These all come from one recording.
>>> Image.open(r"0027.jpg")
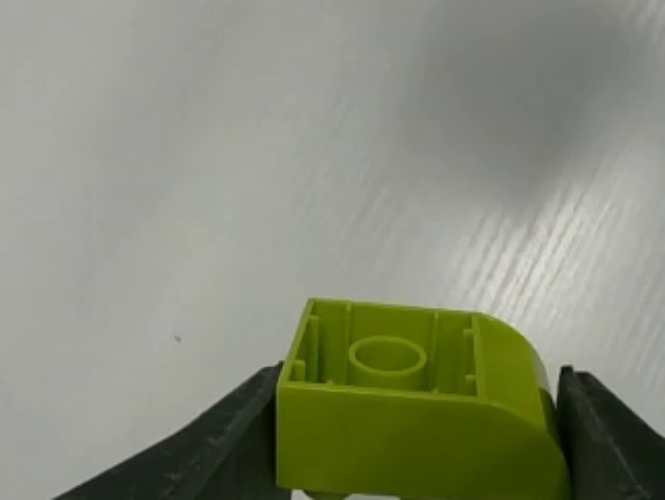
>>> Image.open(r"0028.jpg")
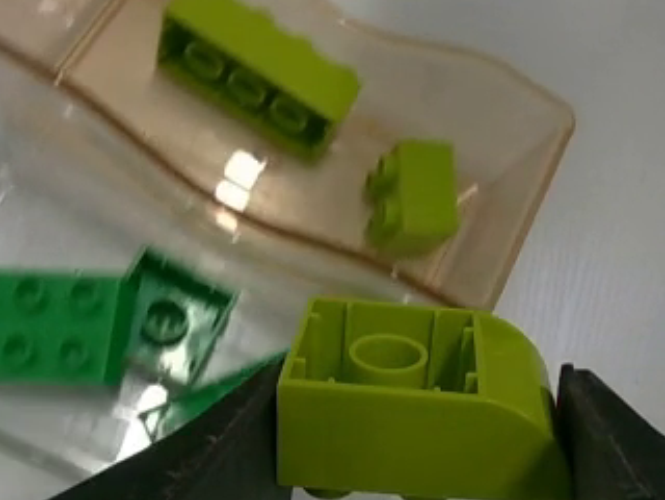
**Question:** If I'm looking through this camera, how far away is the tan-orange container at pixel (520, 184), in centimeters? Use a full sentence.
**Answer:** Relative to the camera, the tan-orange container at pixel (520, 184) sits at a depth of 26.7 cm.

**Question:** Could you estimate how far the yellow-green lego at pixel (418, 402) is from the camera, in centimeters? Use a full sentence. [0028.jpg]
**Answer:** In camera coordinates, the yellow-green lego at pixel (418, 402) has a depth of 12.3 cm.

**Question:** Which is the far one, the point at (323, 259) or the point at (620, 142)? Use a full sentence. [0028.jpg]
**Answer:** Comparing the point at (620, 142) and the point at (323, 259), the more distant object is the point at (620, 142).

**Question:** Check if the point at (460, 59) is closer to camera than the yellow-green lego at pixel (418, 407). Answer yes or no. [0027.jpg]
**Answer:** no

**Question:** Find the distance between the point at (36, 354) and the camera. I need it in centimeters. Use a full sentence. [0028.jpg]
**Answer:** The depth of the point at (36, 354) is 23.3 cm.

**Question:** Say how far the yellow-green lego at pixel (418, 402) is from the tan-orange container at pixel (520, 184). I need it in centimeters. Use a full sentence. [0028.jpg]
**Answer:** The Euclidean distance from the yellow-green lego at pixel (418, 402) to the tan-orange container at pixel (520, 184) measures 15.9 cm.

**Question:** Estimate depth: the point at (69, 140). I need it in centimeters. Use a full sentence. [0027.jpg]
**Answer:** From the lens, the point at (69, 140) is about 31.6 cm away.

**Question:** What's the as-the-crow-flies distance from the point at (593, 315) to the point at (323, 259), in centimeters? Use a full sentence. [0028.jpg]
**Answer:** The estimated distance from the point at (323, 259) to the point at (593, 315) is 10.8 cm.

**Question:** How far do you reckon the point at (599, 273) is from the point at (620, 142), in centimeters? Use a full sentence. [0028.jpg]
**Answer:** From the point at (599, 273) to the point at (620, 142) it is 6.0 cm.

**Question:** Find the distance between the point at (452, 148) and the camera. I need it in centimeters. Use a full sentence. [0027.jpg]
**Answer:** By my estimate, the point at (452, 148) is 28.5 cm from the camera.

